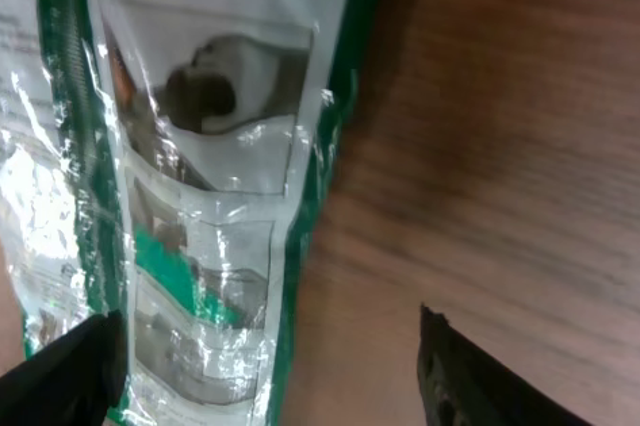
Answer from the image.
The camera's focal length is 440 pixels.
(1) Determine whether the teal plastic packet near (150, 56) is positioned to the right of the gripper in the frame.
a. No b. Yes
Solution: a
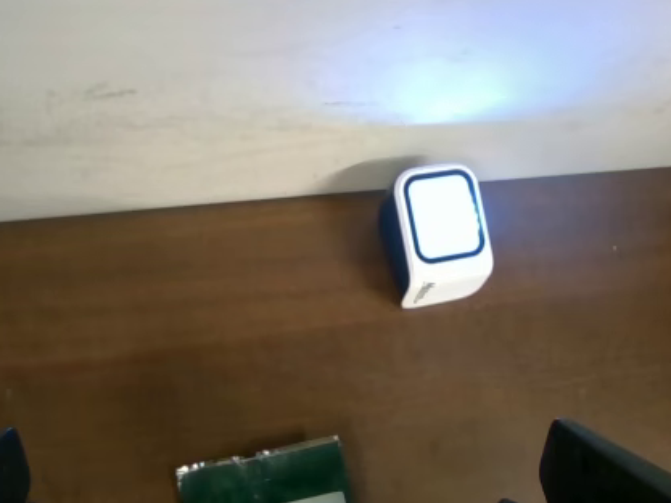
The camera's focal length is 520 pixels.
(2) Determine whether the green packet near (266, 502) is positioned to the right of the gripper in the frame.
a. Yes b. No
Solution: b
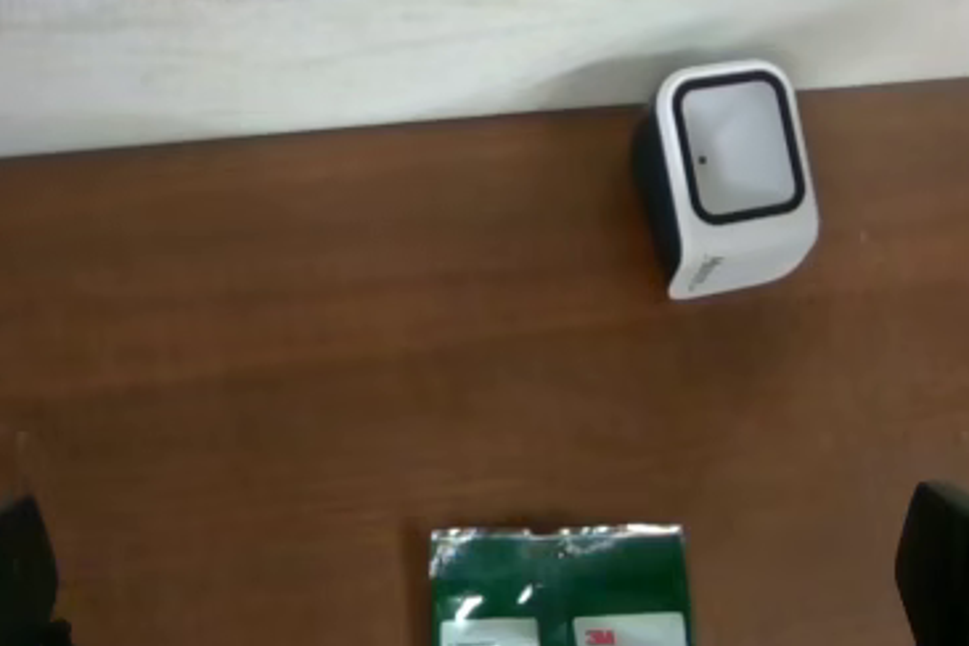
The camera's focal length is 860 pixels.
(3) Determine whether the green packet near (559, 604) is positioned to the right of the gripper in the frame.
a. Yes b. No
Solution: a
